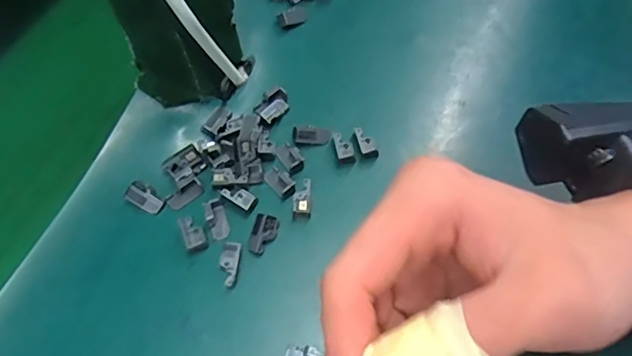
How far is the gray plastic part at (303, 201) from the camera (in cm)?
28.8
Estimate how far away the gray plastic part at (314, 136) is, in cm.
31.0
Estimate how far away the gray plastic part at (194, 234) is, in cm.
28.1
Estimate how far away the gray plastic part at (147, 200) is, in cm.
28.9
